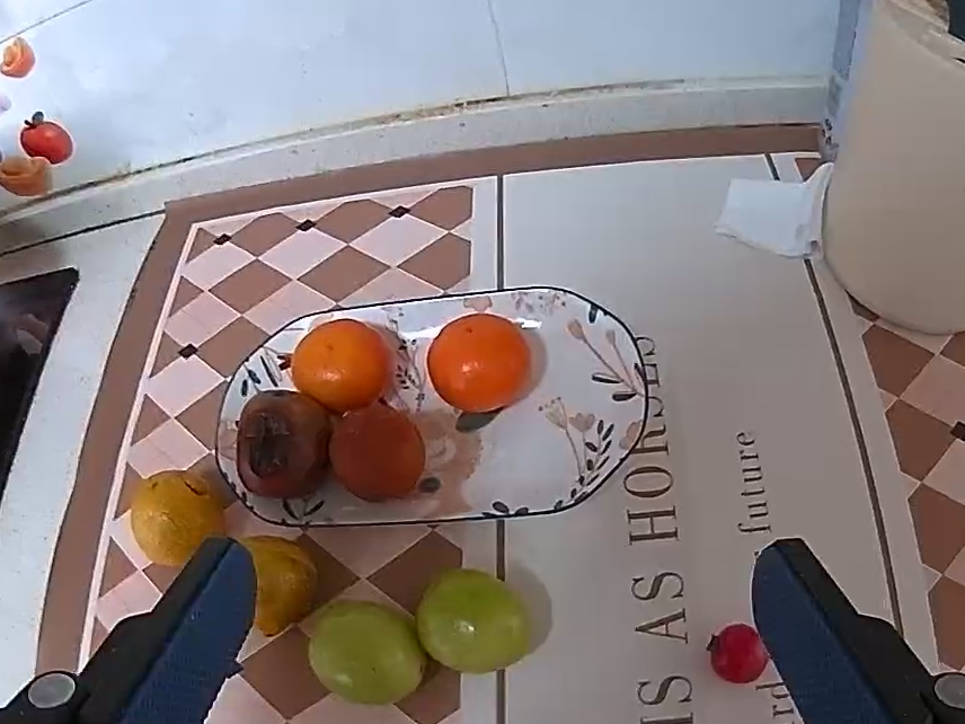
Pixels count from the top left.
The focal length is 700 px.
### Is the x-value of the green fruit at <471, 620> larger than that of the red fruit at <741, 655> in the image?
no

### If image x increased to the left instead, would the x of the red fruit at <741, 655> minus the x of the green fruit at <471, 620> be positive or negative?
negative

